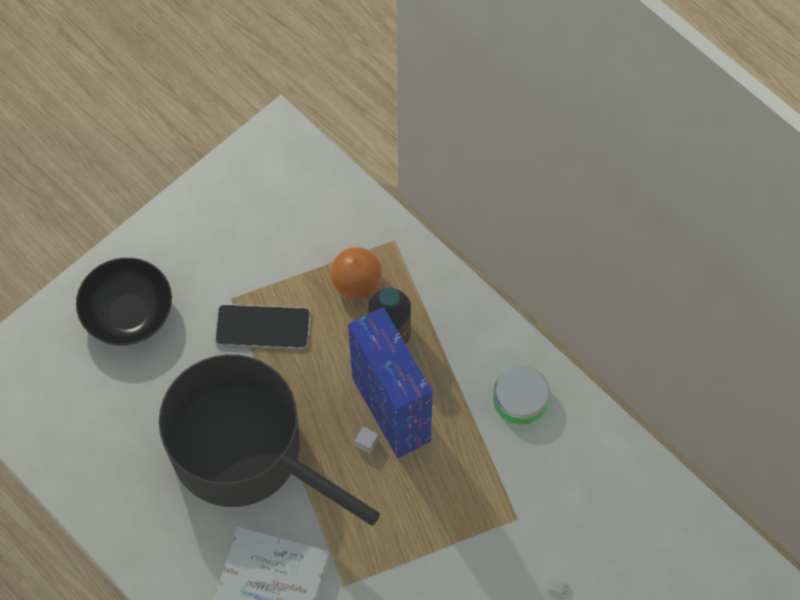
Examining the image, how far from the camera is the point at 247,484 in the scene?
2.571 meters

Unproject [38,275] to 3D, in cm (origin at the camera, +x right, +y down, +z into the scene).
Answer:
(-72.6, -4.9, 362.1)

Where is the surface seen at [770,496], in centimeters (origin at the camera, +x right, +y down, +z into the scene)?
(67.1, 35.6, 326.6)

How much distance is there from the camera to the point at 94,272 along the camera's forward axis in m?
2.772

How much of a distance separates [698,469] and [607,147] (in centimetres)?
88.0

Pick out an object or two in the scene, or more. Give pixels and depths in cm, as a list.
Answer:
- block [366,440]: 267.5 cm
- phone [262,327]: 277.0 cm

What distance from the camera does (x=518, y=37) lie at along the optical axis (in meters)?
2.796

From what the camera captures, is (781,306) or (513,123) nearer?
(781,306)

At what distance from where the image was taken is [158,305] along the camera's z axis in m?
2.784

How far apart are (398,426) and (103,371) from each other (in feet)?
1.614

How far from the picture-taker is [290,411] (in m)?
2.692

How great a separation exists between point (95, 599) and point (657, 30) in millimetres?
1576

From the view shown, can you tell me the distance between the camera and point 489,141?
10.352 ft

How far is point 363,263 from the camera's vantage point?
2.742 meters

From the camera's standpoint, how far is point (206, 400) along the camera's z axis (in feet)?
8.940

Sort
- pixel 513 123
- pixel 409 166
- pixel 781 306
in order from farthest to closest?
pixel 409 166 > pixel 513 123 > pixel 781 306

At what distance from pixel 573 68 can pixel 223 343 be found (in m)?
0.677

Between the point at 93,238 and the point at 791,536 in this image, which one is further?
the point at 93,238
